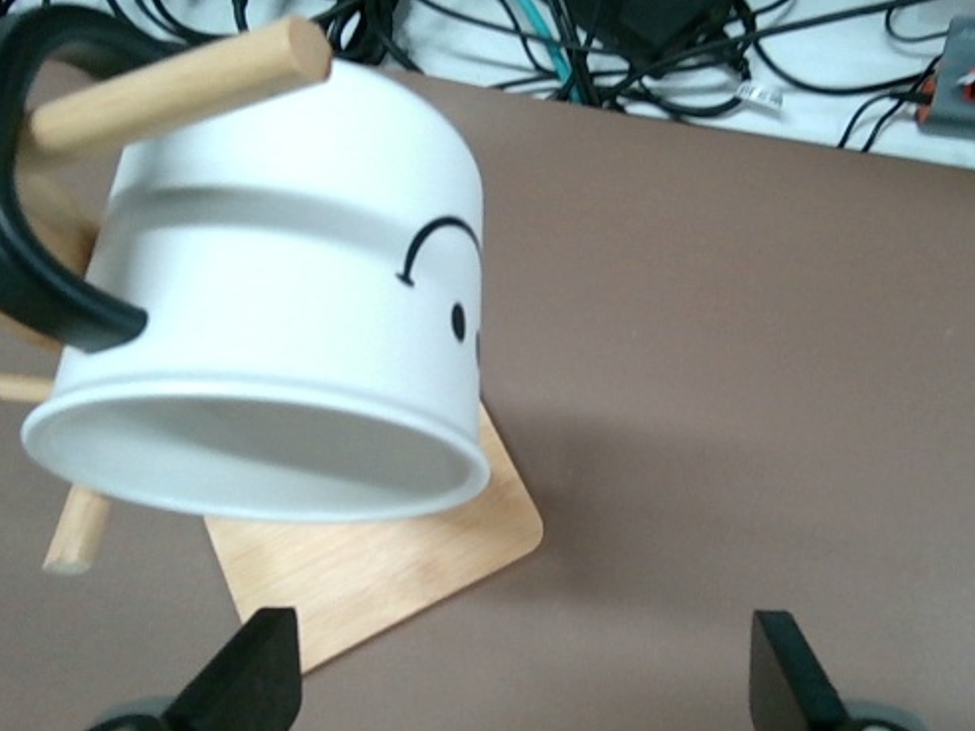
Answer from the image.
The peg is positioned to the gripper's left.
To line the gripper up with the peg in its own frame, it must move 4.2 inches up.
